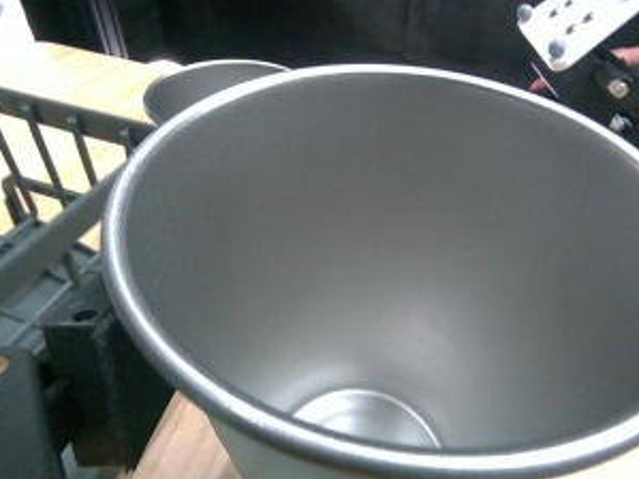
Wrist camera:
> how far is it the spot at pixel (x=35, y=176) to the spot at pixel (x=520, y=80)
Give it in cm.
~93.1 centimeters
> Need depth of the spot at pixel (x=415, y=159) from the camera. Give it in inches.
It's roughly 3.7 inches from the lens.
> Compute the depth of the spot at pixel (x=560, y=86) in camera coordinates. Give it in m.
Looks like 0.187 meters.
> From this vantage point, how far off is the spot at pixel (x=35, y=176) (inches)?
Estimated at 11.9 inches.
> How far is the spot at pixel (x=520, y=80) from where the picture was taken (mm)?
Around 949 millimeters.
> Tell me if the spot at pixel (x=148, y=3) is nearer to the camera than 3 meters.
yes
